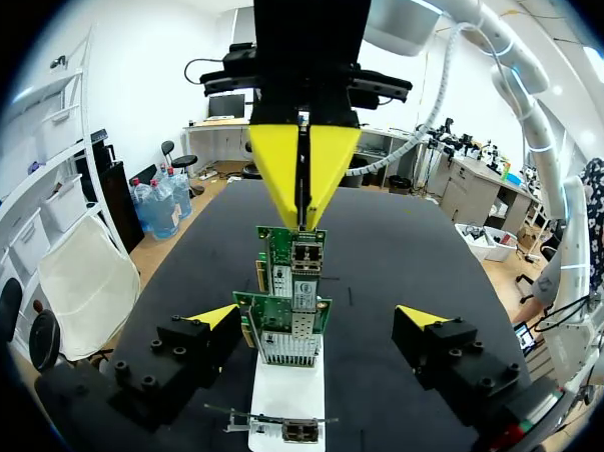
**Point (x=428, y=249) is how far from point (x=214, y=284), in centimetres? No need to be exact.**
Estimated: 44 cm.

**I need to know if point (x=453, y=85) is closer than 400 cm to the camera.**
yes

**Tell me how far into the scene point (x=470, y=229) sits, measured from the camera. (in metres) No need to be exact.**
Roughly 1.53 m from the viewpoint.

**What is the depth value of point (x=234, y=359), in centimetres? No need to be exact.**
Somewhere near 21 cm.

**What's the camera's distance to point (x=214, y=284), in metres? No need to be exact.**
Around 0.31 m.

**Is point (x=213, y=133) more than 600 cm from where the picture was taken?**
no

